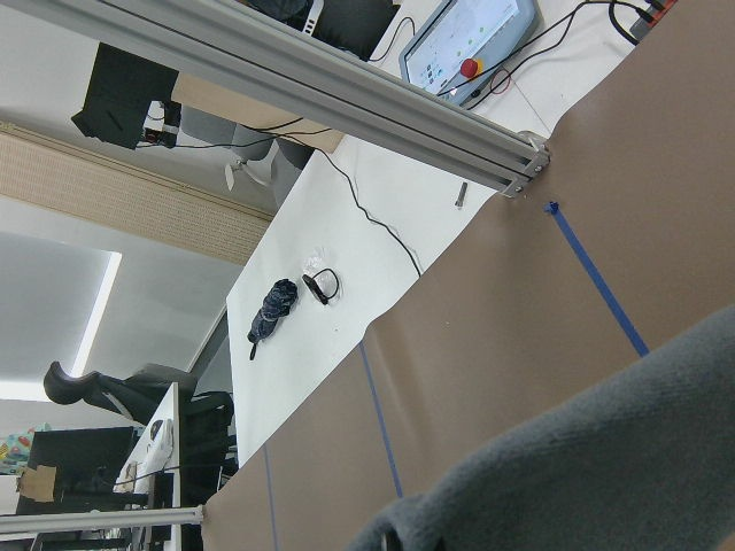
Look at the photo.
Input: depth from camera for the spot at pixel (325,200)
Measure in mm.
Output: In this image, the depth of the spot at pixel (325,200) is roughly 1314 mm.
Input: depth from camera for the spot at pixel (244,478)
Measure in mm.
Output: In this image, the depth of the spot at pixel (244,478) is roughly 1183 mm.
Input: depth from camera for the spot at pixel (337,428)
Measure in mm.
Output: In this image, the depth of the spot at pixel (337,428) is roughly 899 mm.
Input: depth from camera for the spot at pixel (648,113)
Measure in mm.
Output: In this image, the depth of the spot at pixel (648,113) is roughly 522 mm.
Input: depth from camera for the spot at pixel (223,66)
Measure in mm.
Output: In this image, the depth of the spot at pixel (223,66) is roughly 442 mm.
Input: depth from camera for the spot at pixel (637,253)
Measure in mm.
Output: In this image, the depth of the spot at pixel (637,253) is roughly 507 mm.
